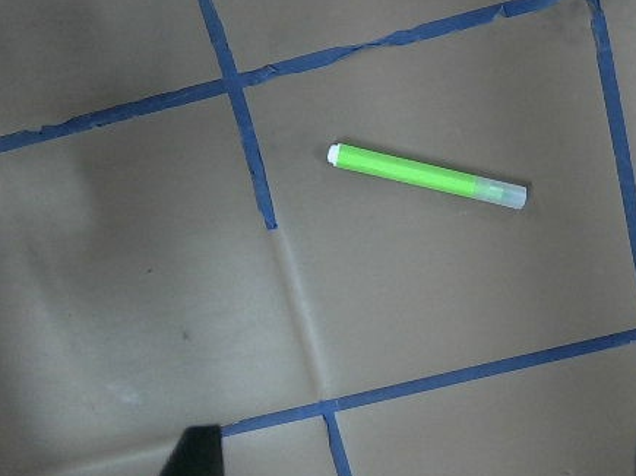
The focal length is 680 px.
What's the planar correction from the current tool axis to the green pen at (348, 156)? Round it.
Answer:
3 centimetres left, then 6 centimetres up
